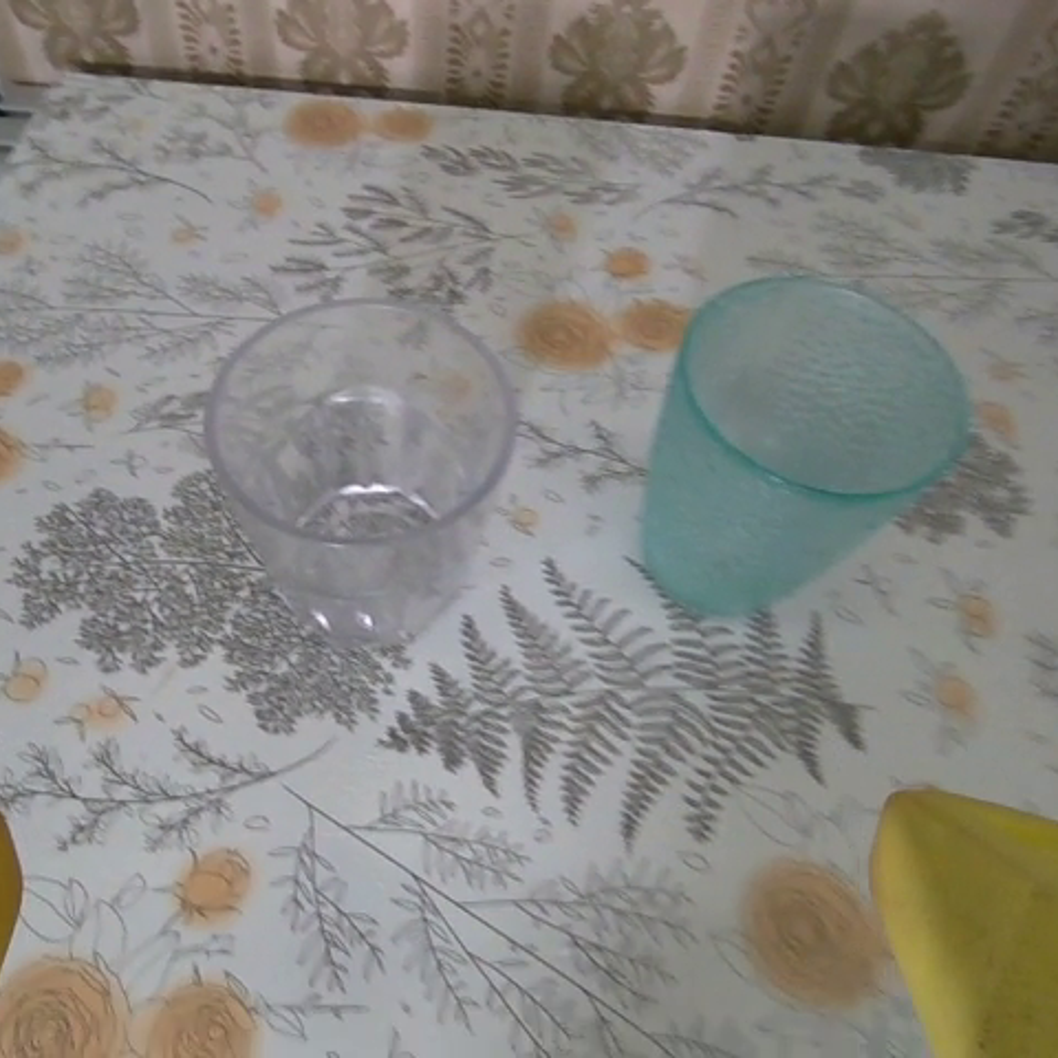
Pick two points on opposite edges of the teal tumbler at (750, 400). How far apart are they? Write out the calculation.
True size ≈ 7.5 cm
Endpoints: (690, 323), (859, 541)
Size in the image = sqrt((859 - 690)^2 + (541 - 323)^2) = 276 px
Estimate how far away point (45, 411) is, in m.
0.341
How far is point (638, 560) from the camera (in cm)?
31.2
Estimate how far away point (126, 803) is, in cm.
26.5
